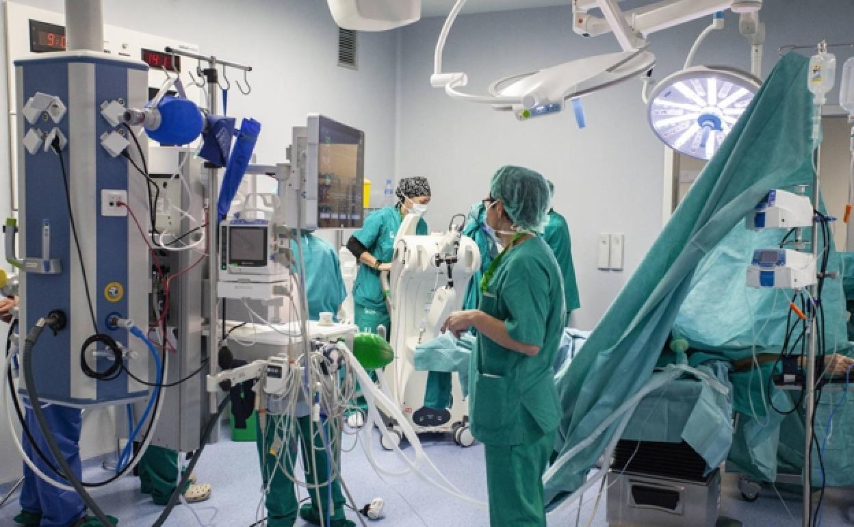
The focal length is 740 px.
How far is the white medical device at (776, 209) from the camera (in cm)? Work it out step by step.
Edge pixels: (748, 215), (814, 214)
Real span ≈ 20.6 cm
Apparent span = √((814 - 748)² + (215 - 214)²) = 66 px
Distance from the camera = focal length · real span / apparent span = 740 · 20.6 / 66 = 231.0 cm
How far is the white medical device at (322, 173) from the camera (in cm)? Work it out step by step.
Edge pixels: (321, 114), (321, 228)
Real span ≈ 34.9 cm
Apparent span = 228 - 114 = 114 px
Distance from the camera = focal length · real span / apparent span = 740 · 34.9 / 114 = 226.5 cm
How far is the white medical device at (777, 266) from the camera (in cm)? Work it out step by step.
Edge pixels: (747, 268), (816, 271)
Real span ≈ 21.7 cm
Apparent span = √((816 - 747)² + (271 - 268)²) = 69 px
Distance from the camera = focal length · real span / apparent span = 740 · 21.7 / 69 = 232.7 cm
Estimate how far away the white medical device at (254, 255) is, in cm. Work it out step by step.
Edge pixels: (254, 220), (254, 299)
Real span ≈ 24.0 cm
Apparent span = 299 - 220 = 79 px
Distance from the camera = focal length · real span / apparent span = 740 · 24.0 / 79 = 224.8 cm
